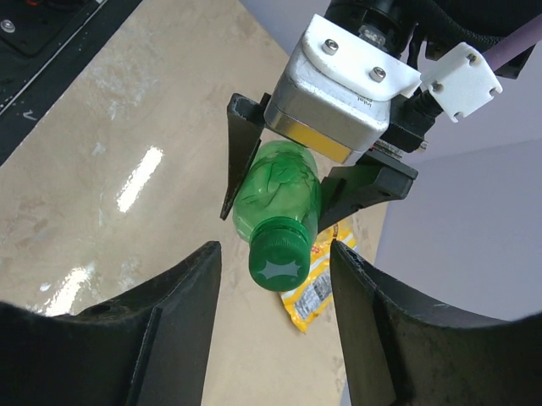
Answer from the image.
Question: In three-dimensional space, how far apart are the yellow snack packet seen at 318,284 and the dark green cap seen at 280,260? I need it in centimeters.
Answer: I get 52.1 cm.

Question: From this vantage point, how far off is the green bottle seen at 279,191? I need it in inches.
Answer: Close to 7.8 in.

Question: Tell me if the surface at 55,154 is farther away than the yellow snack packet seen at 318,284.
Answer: no

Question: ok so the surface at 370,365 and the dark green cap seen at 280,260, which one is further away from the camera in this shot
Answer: The dark green cap seen at 280,260 is farther.

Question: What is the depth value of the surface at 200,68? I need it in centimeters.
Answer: I'd estimate 55.9 cm.

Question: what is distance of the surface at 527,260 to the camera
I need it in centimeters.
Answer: Roughly 60.2 cm.

